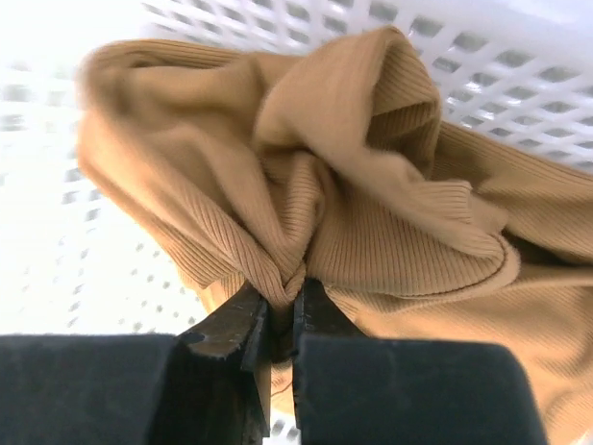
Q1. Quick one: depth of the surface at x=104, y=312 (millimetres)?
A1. Depth: 211 millimetres.

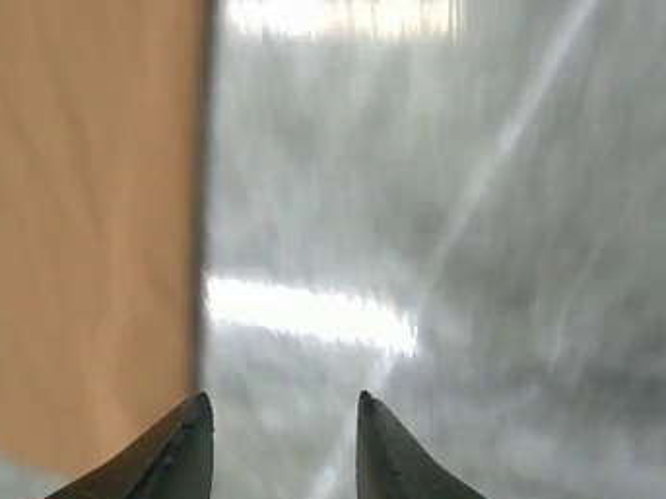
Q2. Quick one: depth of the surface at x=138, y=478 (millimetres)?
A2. Depth: 98 millimetres.

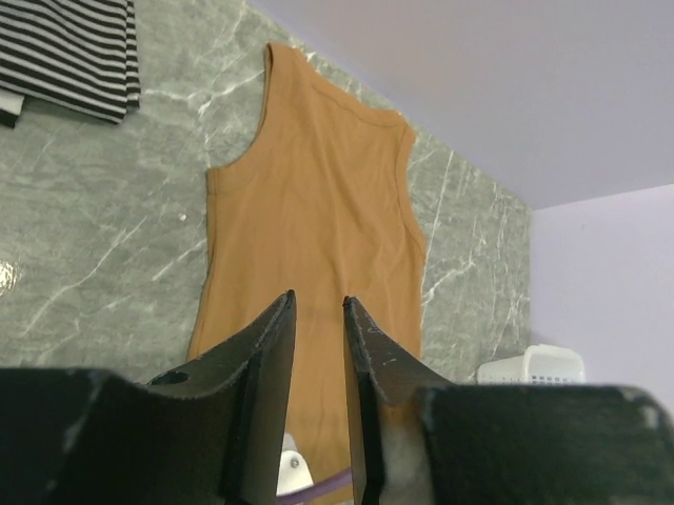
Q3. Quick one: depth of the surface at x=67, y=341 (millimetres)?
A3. Depth: 323 millimetres.

